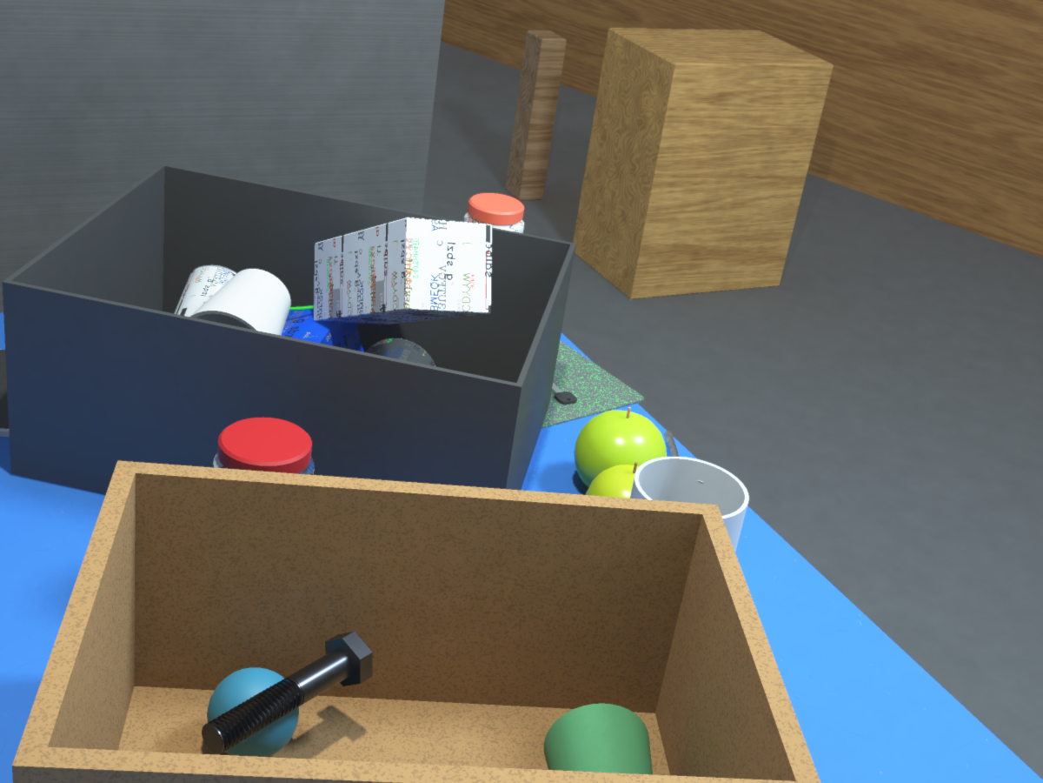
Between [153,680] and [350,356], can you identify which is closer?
[153,680]

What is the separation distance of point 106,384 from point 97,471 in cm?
8.2

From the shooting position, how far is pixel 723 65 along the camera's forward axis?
310.8 cm

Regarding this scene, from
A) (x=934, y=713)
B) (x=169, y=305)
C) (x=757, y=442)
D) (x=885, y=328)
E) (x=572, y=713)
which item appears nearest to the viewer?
(x=572, y=713)

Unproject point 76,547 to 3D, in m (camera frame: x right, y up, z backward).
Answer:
(-0.338, -0.118, -1.029)

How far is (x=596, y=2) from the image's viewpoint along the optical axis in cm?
477.2

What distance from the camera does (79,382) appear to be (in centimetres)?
104.9

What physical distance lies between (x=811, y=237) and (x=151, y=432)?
3087 mm

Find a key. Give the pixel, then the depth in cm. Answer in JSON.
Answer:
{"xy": [563, 396], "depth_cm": 134.1}

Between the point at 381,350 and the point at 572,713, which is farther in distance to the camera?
the point at 381,350

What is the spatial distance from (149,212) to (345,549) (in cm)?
53.8

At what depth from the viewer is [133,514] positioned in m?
0.830

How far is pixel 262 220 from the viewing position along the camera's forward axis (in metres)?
1.289

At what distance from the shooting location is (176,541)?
849 millimetres

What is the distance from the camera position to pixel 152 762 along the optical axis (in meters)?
0.618

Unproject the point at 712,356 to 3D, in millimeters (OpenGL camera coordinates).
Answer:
(436, 80, -3100)

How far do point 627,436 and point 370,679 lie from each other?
34.5 cm

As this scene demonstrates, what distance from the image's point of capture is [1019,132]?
3.955 m
